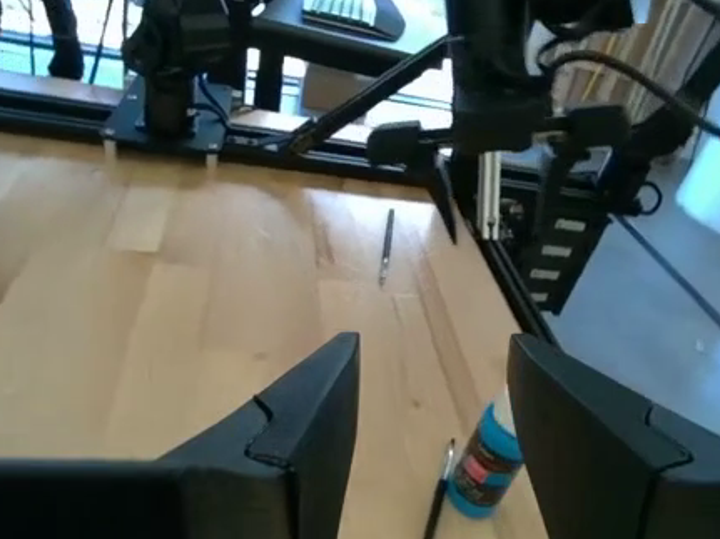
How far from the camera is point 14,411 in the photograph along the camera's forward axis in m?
0.333

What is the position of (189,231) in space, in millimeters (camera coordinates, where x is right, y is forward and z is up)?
(-161, 519, 37)

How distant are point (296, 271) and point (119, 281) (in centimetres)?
14.8

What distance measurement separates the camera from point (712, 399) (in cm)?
177.4

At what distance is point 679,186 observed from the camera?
3.401m

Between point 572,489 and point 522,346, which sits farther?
point 522,346

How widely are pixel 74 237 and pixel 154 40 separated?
0.216m

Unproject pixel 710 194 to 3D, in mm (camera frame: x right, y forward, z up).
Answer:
(2028, 3014, 435)

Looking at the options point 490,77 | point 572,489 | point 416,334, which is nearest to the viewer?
point 572,489

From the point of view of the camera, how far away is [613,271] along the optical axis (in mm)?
2360

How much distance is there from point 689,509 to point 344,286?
0.449 meters

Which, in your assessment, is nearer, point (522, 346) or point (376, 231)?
point (522, 346)

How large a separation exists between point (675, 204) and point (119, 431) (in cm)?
357.7

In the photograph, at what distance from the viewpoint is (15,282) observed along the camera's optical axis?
418 mm

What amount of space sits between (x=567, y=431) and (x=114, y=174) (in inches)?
22.93

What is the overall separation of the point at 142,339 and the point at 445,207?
0.252 meters

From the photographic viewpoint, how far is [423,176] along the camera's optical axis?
41.0cm

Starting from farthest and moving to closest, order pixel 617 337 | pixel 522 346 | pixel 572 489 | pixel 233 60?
pixel 617 337, pixel 233 60, pixel 522 346, pixel 572 489

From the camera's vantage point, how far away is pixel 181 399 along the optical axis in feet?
1.189

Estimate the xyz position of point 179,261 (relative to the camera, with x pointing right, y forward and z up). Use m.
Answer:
(-0.157, 0.479, 0.008)

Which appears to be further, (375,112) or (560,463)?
(375,112)

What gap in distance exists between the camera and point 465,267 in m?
0.569

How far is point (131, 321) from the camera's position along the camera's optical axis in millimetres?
410
